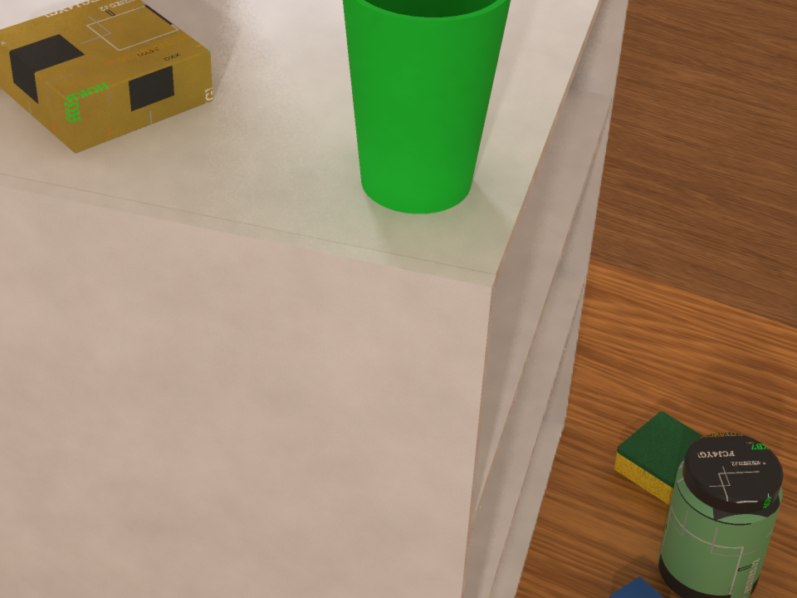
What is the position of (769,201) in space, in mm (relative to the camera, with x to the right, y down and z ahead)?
(679, -179, 2752)

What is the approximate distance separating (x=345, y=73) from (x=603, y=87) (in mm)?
340

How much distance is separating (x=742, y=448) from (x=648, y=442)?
0.457 ft

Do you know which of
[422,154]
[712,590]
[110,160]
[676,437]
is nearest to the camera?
[422,154]

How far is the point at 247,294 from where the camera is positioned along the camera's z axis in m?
0.668

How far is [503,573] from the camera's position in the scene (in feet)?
3.705

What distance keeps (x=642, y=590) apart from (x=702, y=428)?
0.220 meters

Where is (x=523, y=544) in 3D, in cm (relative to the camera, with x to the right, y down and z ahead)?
(9.6, 18.8, 115.2)

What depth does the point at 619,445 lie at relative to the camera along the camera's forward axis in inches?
47.74

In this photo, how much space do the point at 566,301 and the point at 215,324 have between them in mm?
489

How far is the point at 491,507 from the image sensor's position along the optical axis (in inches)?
37.96

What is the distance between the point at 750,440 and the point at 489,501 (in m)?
0.234

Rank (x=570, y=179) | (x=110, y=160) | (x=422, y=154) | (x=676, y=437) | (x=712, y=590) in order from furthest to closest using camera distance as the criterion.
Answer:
(x=676, y=437), (x=712, y=590), (x=570, y=179), (x=110, y=160), (x=422, y=154)

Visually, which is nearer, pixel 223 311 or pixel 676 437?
pixel 223 311

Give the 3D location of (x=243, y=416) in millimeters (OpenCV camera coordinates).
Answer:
(-74, 56, 718)

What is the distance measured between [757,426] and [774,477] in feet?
0.701

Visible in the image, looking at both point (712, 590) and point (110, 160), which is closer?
point (110, 160)

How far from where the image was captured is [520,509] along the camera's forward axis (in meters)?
1.180

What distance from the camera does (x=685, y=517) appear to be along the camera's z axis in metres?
1.079

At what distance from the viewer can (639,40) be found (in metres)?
3.188

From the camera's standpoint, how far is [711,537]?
3.511 feet

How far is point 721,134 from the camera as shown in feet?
9.579
